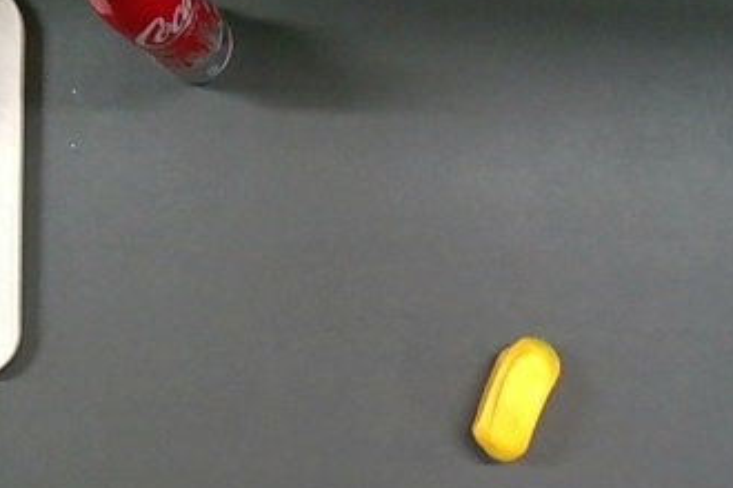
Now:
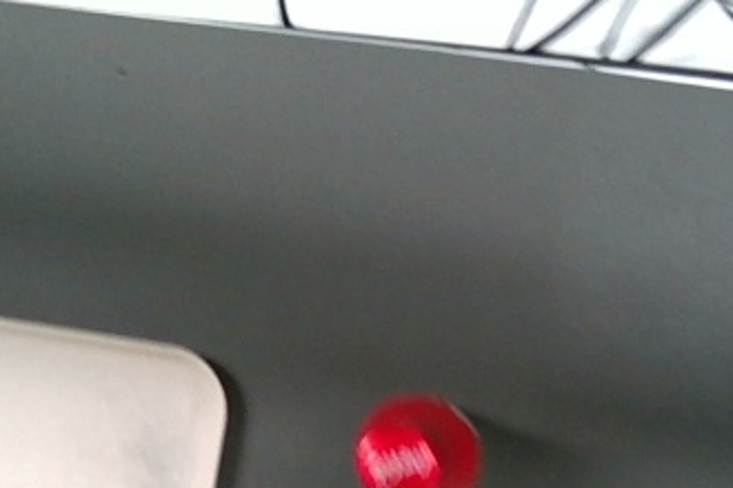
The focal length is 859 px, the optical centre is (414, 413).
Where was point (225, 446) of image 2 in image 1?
[26, 58]
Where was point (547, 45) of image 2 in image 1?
out of view
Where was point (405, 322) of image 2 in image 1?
out of view
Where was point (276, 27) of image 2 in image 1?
out of view
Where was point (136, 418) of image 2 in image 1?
out of view
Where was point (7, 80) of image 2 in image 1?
out of view
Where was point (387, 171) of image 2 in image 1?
out of view
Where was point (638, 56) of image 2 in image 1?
out of view
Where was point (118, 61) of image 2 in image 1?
out of view
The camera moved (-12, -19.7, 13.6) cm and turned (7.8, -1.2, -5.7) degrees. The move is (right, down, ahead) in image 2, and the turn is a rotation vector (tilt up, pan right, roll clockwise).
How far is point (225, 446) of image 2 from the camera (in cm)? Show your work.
In image 1: (26, 58)
Lens distortion: small
Without the rotation = (26, 58) rotated by (-7.8, 1.2, 5.7) degrees = (94, 157)
Parallax in y = 157 - 446 = -289 px
Pixels from centre = 157 - 413 = -256 px
Depth = (focal length * move down - pixels from centre * move ahead) / parallax = (859 * (-19.7) - (-256) * 13.6) / (-289) = (-16922.3 - (-3481.6)) / (-289) = -13440.7 / (-289) = 46.5 cm
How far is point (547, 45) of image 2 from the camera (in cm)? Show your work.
In image 1: out of view, so can't triangulate
Depth ~ 45.7 cm
